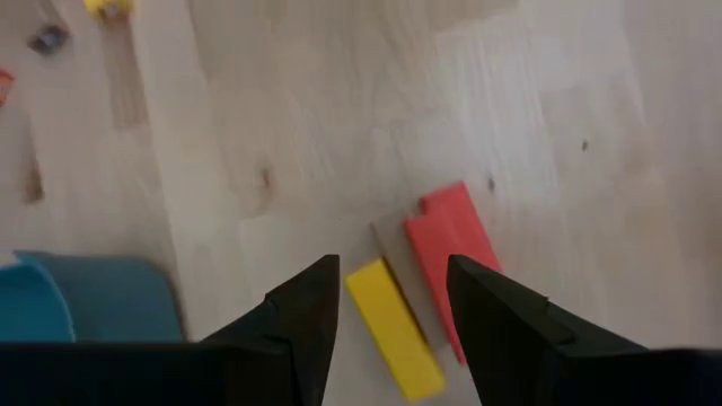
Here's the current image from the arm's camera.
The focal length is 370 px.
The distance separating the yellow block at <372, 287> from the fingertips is 8 cm.
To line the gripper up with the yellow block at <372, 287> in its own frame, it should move 1 cm left and 5 cm down.
